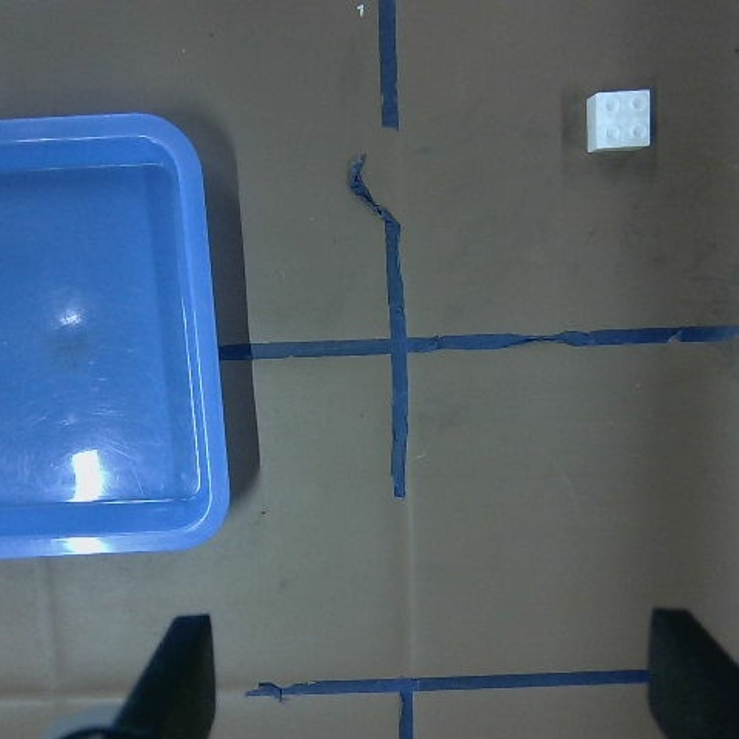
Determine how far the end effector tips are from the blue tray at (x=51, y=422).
about 38.2 cm

